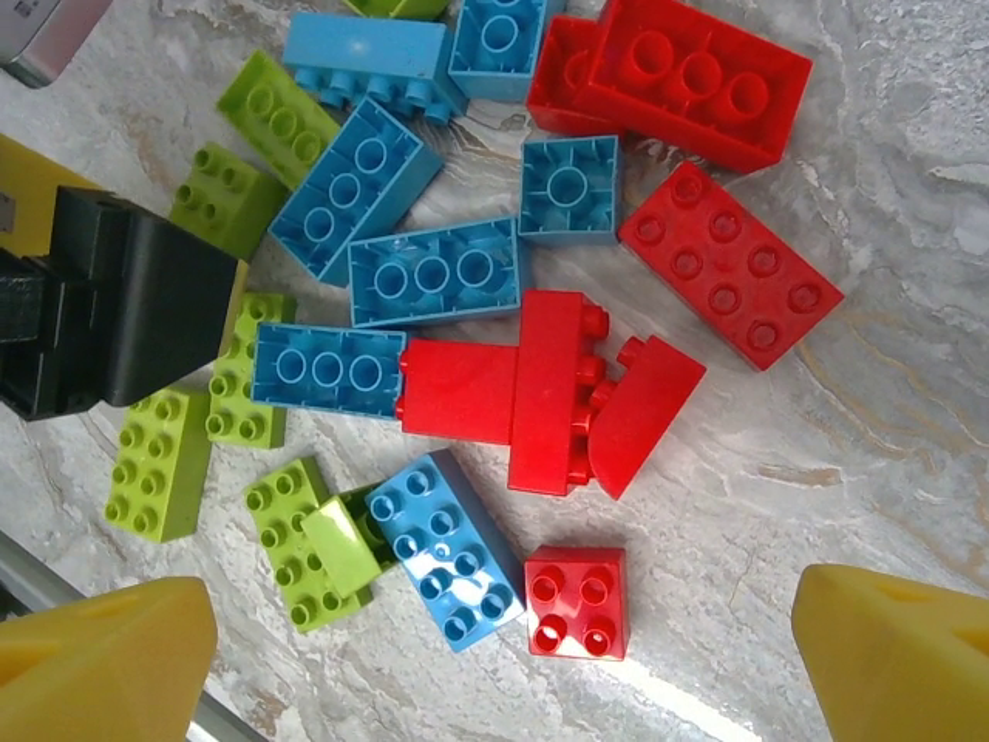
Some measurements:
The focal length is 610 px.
If the small square red brick at <575, 599> had to go to where the blue studded brick at <448, 549> is, what would the move be in the camera's left/right, up/down and forward/back directions?
Answer:
0.042 m to the left, 0.012 m up, 0.013 m forward
Is the width of the small square red brick at <575, 599> larger than 0.02 m?
Answer:
Yes
